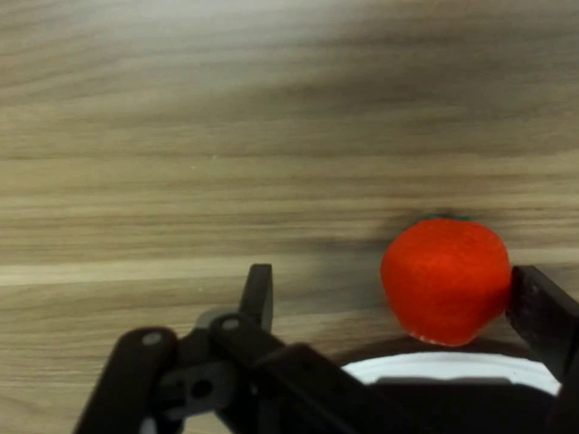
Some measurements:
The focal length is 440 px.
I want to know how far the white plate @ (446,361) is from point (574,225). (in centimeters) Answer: They're about 7.4cm apart.
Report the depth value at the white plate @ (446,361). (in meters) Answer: It's 0.179m away.
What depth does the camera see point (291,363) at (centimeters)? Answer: Maybe 9.2cm.
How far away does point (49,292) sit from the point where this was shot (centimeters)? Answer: Roughly 22.9cm from the viewpoint.
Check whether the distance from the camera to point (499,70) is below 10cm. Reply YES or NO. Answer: NO.
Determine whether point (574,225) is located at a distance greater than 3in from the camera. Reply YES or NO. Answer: YES.
